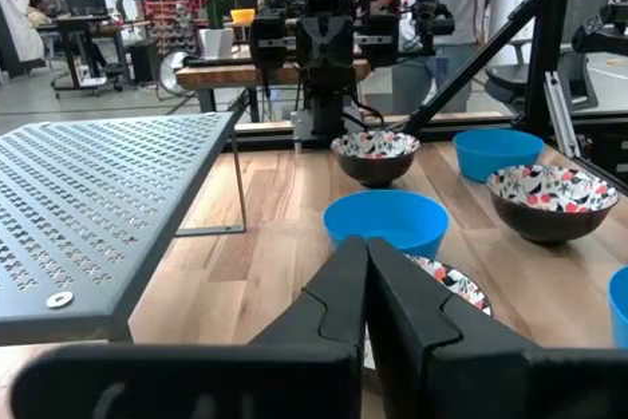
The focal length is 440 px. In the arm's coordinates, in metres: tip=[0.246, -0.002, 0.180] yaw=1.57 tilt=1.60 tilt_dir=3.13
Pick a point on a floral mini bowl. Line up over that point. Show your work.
Floral mini bowl: pixel (561, 220)
Where the gripper would land: below the image
Error right in the image ≈ 0.195 m
Error up in the image ≈ 0.267 m
Image right, in the arm's axes = (cos(yaw), sin(yaw)) = (cos(1.57), sin(1.57)) = (0.001, 1.000)
Image up, in the arm's axes = (-sin(yaw), cos(yaw)) = (-1.000, 0.001)
Move = error right × image right + error up × image up = 0.195 × (0.001, 1.000) + 0.267 × (-1.000, 0.001) = (-0.267, 0.195) m
Goal = tip + move = (0.246, -0.002) + (-0.267, 0.195) = (-0.021, 0.193) m
Length of the move = √((-0.267)² + 0.195²) = 0.331 m
Lined up before the move (within 0.02 m)? 0.331 ≥ 0.02, so no
